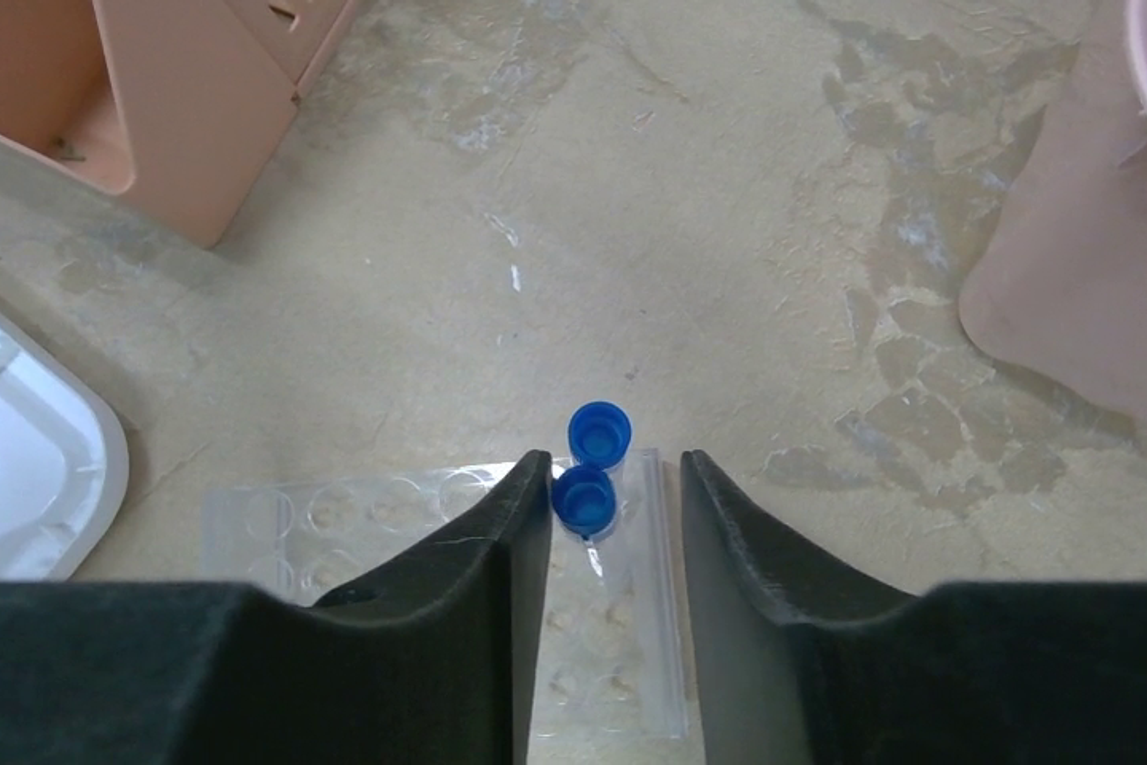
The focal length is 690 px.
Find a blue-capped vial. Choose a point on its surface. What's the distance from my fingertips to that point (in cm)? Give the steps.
Where the fingertips would meet: pixel (615, 464), depth ≈ 15.0 cm
Blue-capped vial: pixel (598, 426), depth ≈ 14.0 cm
Ahead = object depth − fingertip depth = 14.0 − 15.0 = -1.0 cm
Right of the fingertips ≈ -0.3 cm
Down from the fingertips ≈ -0.9 cm
Total distance = √(ahead² + right² + down²) = √((-1.0)² + (-0.3)² + (-0.9)²) = 1.4 cm
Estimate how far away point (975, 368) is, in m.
0.222
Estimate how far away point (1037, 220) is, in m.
0.148
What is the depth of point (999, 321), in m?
0.189
